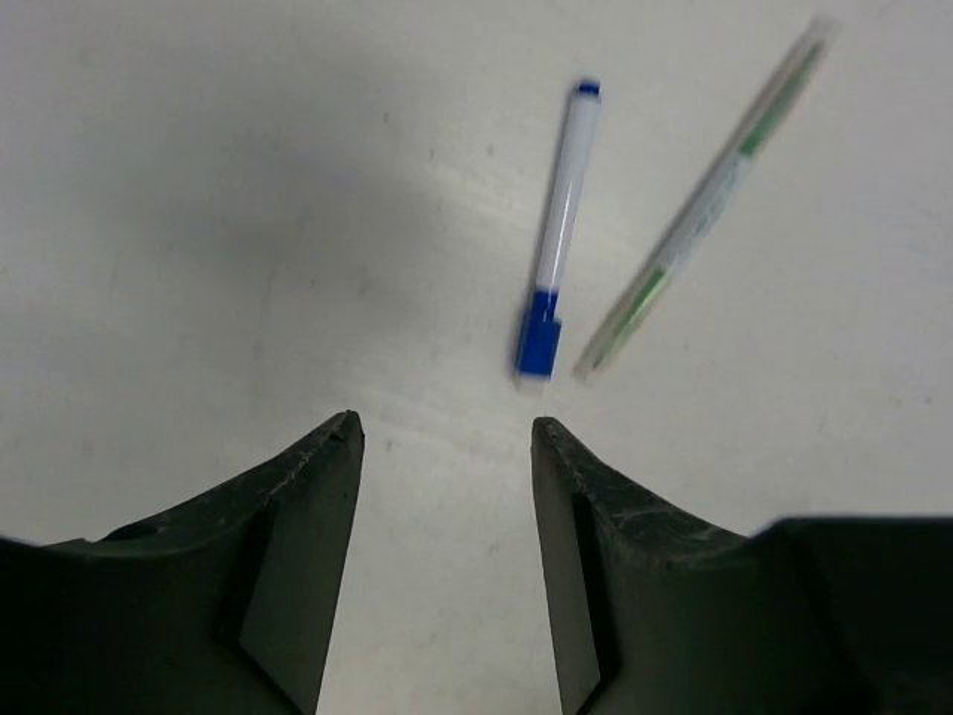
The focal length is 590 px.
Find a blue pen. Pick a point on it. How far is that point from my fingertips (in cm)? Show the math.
Where the fingertips would meet: at (444, 429), depth: about 14.9 cm
Blue pen: at (565, 195), depth: about 21.4 cm
Forward = object depth - fingertip depth = 21.4 - 14.9 = 6.5 cm
Right of the fingertips: about 4.2 cm
Down from the fingertips: about -7.8 cm
Total distance = sqrt(forward^2 + right^2 + down^2) = sqrt(6.5^2 + 4.2^2 + (-7.8)^2) = 11.0 cm
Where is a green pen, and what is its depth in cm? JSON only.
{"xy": [700, 216], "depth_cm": 22.2}
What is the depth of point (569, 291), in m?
0.227
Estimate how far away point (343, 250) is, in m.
0.212
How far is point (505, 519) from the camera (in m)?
0.257
